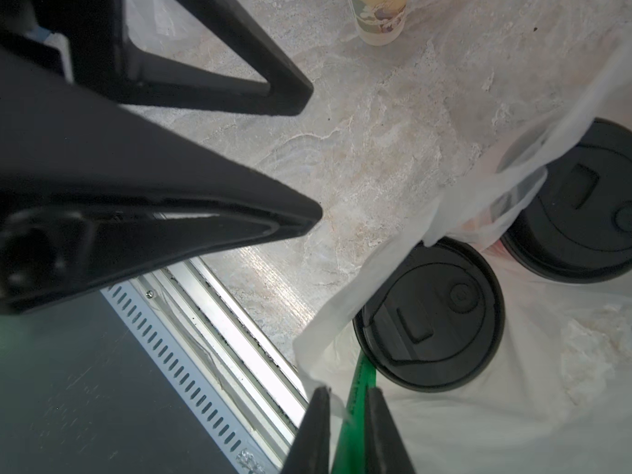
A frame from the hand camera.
**Question:** Assuming they are the same real size, which would fill more of this camera's frame, the black lid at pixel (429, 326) or the green straw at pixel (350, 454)?
**Answer:** the green straw

**Question:** In a depth map coloured red for near and blue for far, would the black lid be redder than the green straw?
**Answer:** no

**Question:** Would cropping away the right half of the photo leave the black lid in it?
**Answer:** no

